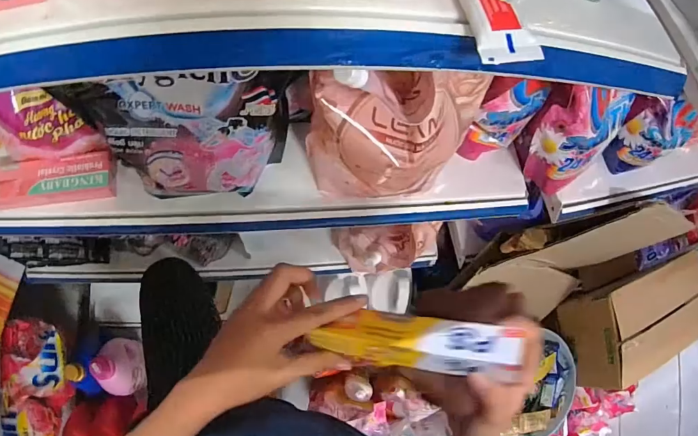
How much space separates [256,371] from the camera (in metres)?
0.299

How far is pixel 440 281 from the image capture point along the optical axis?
1135 mm

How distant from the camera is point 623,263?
1290 millimetres

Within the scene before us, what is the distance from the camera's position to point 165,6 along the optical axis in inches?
7.65

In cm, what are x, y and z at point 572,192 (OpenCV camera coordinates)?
(37.6, -3.3, 64.9)

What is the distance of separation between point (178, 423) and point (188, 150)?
0.255m

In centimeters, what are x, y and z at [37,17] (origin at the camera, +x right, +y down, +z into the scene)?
(-17.3, -11.4, 17.8)

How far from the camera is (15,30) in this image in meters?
0.175

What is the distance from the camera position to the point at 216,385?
11.63 inches

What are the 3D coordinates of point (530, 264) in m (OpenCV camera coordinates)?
(0.441, 0.114, 0.970)

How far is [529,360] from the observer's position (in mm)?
291

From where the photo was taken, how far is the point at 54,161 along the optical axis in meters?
0.431

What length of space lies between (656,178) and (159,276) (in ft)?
3.062

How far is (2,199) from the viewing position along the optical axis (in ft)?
1.322
